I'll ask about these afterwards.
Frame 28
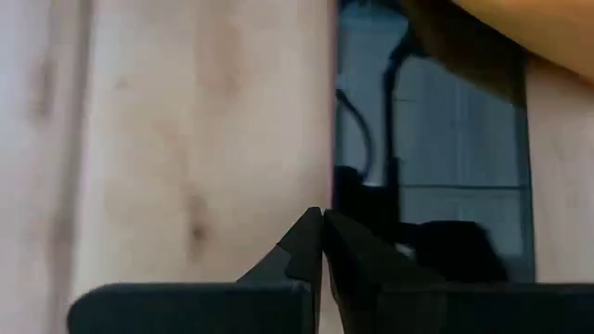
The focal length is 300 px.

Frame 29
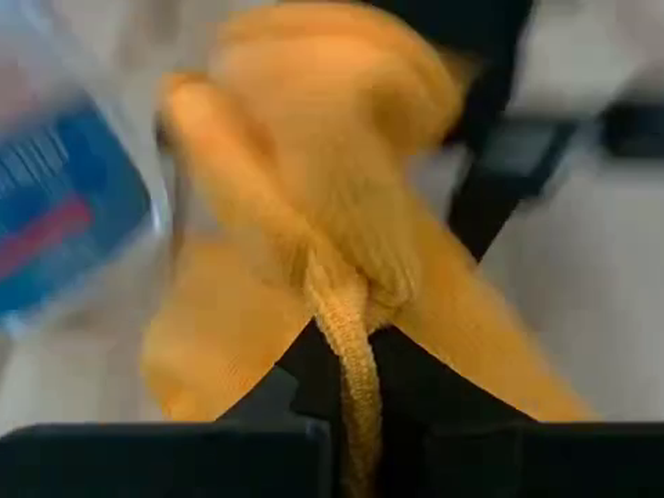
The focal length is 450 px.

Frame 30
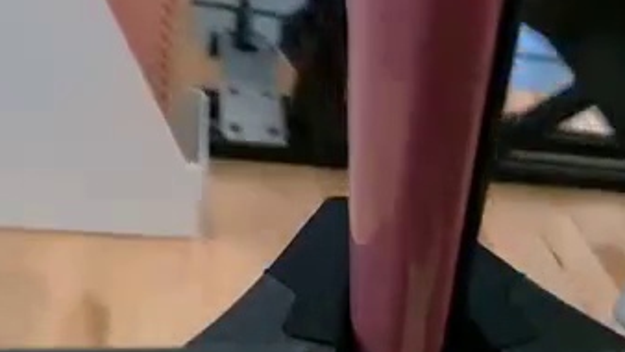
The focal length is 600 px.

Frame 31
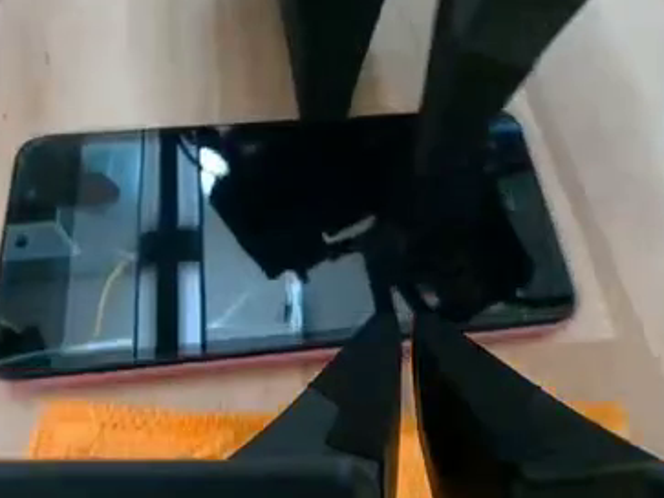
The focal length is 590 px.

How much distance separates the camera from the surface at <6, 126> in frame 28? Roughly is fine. 13 cm
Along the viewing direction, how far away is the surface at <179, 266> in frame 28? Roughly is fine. 12 cm
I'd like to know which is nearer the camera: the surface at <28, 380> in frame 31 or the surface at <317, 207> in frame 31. The surface at <28, 380> in frame 31
